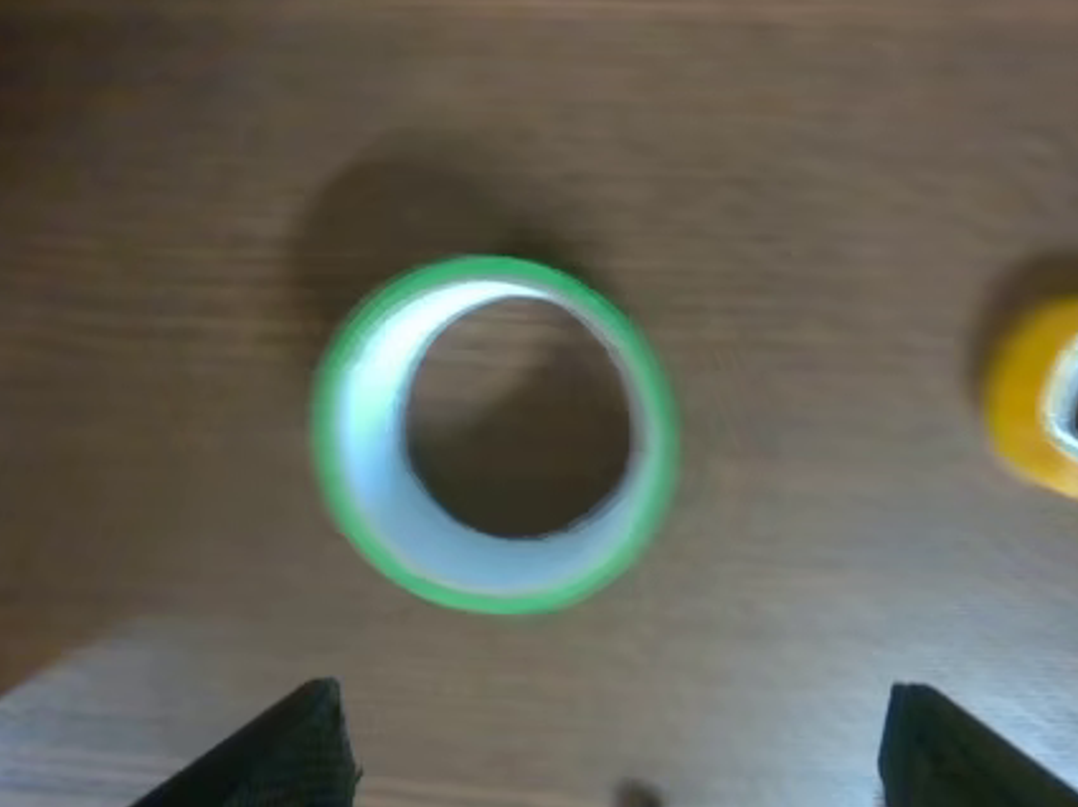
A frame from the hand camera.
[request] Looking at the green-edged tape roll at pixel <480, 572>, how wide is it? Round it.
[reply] 9 cm
